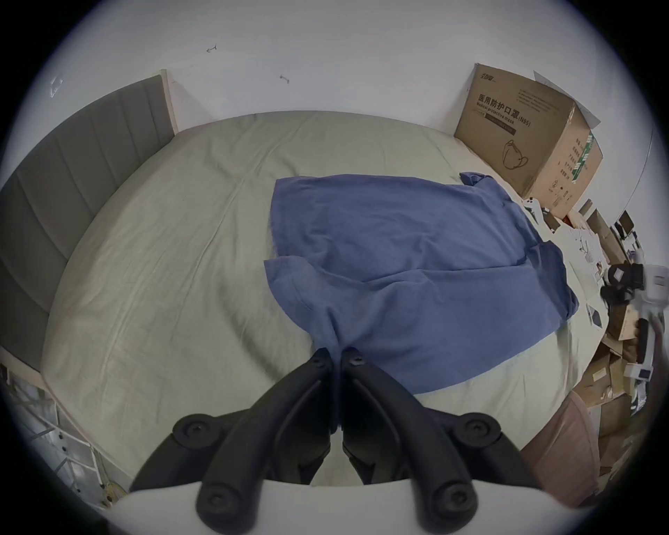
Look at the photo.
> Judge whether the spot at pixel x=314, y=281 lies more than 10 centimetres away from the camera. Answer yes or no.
yes
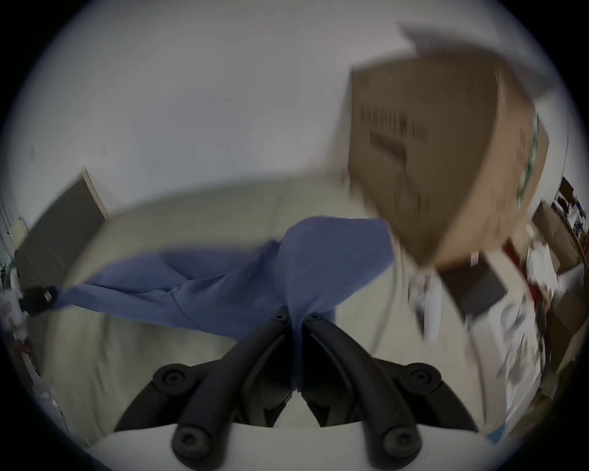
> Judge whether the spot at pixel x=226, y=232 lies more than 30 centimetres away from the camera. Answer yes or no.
yes
